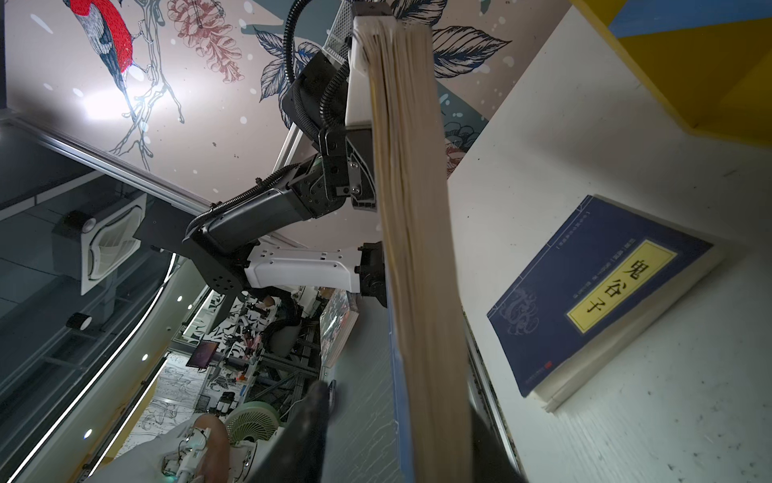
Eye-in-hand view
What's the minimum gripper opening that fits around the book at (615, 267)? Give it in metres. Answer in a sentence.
To fit around the book at (615, 267), the fingers should spread 0.130 metres.
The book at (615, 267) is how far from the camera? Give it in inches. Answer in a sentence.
The book at (615, 267) has a depth from the camera of 10.0 inches.
